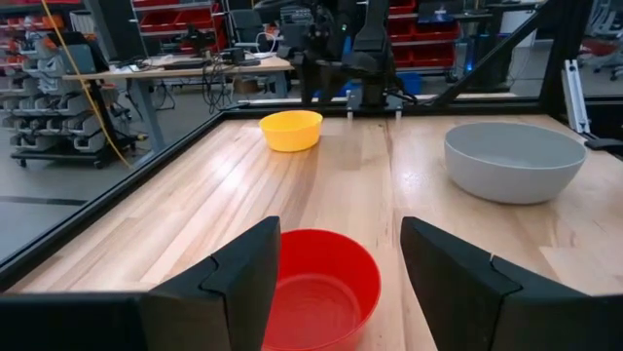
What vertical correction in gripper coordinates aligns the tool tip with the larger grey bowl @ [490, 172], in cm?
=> The gripper should go 6.4 centimeters down.
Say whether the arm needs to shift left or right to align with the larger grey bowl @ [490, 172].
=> Easy: right.
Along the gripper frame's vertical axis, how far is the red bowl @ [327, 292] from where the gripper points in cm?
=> Should be 14.3 centimeters down.
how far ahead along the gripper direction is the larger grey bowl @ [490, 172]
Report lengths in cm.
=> Estimated 25.7 centimeters.
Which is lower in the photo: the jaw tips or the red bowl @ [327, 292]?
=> In the photo, the red bowl @ [327, 292] appears lower than the jaw tips.
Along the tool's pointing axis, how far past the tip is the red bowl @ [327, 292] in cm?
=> 14.2 centimeters.
